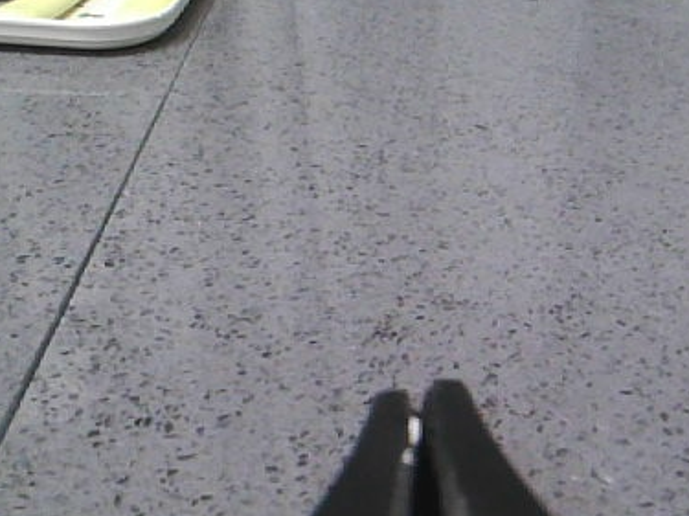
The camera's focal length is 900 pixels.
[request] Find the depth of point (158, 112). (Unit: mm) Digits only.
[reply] 348
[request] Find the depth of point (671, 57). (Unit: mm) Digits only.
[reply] 414
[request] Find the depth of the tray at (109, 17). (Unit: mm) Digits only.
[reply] 423
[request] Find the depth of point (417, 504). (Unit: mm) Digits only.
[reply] 89
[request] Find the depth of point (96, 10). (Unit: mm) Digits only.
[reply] 428
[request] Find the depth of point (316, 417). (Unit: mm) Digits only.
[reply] 212
